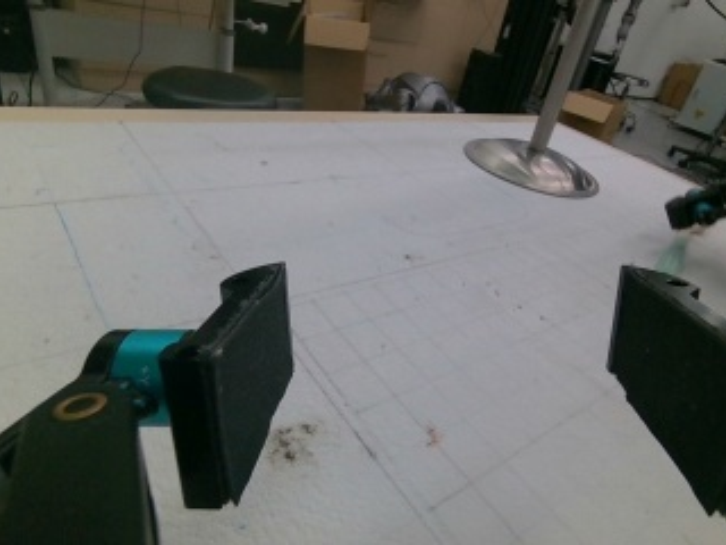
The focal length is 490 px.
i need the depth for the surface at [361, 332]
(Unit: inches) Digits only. 9.5
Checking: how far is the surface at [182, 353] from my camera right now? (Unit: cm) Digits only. 7.1
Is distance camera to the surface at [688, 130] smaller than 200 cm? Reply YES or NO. NO
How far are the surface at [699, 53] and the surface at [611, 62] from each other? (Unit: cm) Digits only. 124.7
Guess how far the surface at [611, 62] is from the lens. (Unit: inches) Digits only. 127.7
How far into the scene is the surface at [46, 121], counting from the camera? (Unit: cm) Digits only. 38.7
